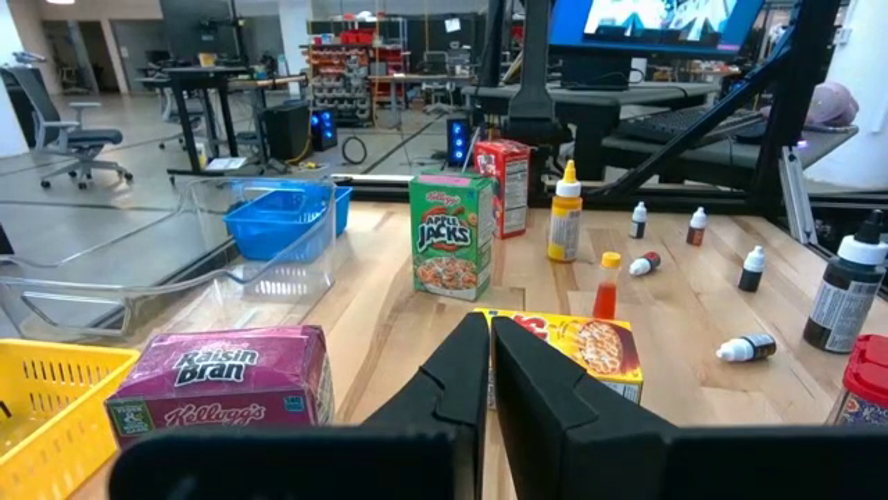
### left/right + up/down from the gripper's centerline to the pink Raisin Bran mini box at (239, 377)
9.3 cm left / 5.1 cm down

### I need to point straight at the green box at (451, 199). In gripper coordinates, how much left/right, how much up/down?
0.8 cm left / 4.7 cm down

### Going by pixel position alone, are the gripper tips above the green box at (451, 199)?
No

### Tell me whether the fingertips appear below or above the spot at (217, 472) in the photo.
Above

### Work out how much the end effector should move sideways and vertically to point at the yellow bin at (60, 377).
29.8 cm left / 14.2 cm down

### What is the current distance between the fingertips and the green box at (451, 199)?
About 35.2 cm

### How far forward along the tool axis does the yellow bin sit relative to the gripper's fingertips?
About 18.0 cm

